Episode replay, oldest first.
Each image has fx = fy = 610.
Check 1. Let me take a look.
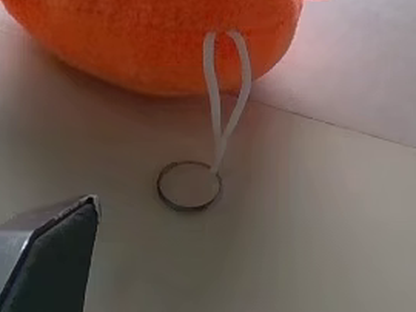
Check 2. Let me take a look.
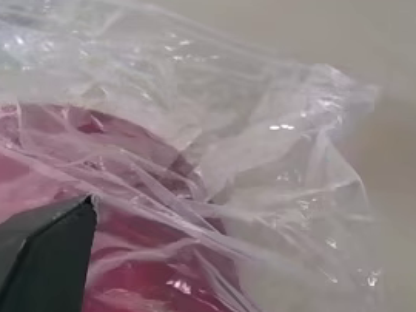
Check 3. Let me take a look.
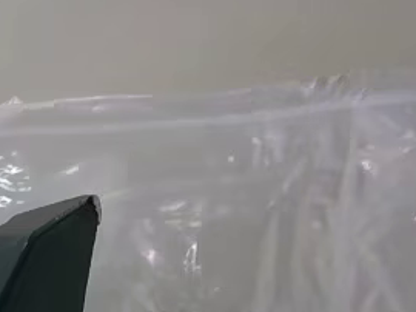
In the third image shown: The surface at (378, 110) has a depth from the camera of 0.130 metres.
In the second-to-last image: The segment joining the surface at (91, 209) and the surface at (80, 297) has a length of 0.015 metres.
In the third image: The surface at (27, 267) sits 0.074 metres from the camera.
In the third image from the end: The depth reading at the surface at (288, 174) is 0.195 metres.
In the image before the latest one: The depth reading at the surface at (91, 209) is 0.102 metres.
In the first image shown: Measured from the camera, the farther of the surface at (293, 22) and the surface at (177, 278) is the surface at (293, 22).
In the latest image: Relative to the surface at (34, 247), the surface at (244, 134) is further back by 0.072 metres.
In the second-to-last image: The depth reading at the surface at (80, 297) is 0.094 metres.
